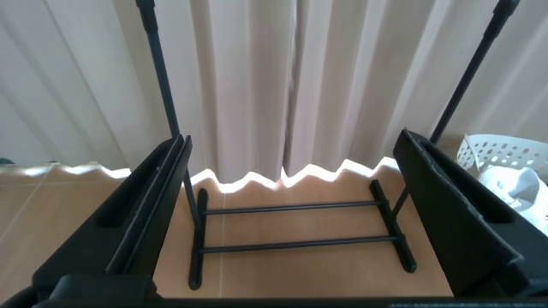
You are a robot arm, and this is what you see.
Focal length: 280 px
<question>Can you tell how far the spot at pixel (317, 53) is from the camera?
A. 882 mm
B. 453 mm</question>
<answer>A. 882 mm</answer>
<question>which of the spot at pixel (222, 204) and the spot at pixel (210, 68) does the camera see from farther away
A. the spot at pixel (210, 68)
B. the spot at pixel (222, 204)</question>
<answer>B. the spot at pixel (222, 204)</answer>
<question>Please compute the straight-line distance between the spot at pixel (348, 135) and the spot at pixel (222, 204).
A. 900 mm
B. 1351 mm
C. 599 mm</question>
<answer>C. 599 mm</answer>
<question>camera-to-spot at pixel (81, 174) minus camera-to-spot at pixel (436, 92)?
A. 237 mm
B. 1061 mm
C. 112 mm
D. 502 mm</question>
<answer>A. 237 mm</answer>
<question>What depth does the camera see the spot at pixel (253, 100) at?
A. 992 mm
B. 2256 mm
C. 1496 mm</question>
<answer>A. 992 mm</answer>
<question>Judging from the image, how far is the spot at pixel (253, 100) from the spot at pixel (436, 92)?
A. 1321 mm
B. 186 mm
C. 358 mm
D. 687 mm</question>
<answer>D. 687 mm</answer>
